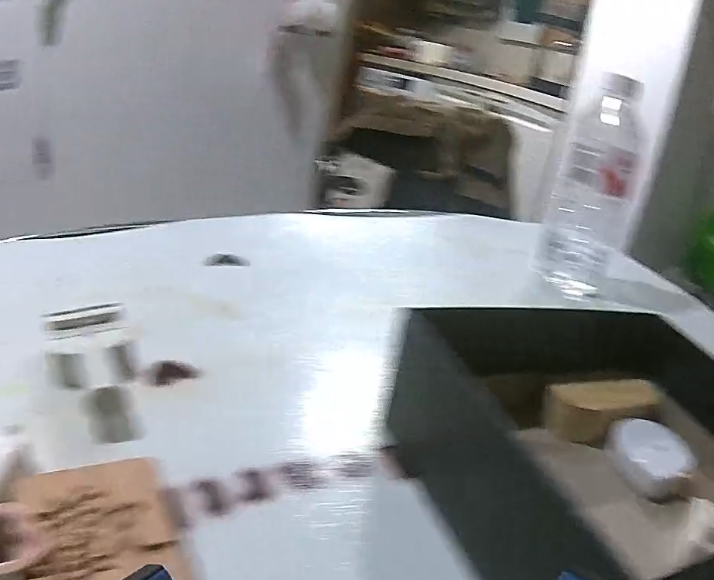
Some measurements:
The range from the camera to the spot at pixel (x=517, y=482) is 191 mm.
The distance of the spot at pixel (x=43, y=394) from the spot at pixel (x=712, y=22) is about 1983 mm.
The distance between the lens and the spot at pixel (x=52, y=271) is 419 mm.
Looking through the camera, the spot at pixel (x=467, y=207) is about 1329 mm away.
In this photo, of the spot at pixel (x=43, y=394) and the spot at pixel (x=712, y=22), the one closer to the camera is the spot at pixel (x=43, y=394).
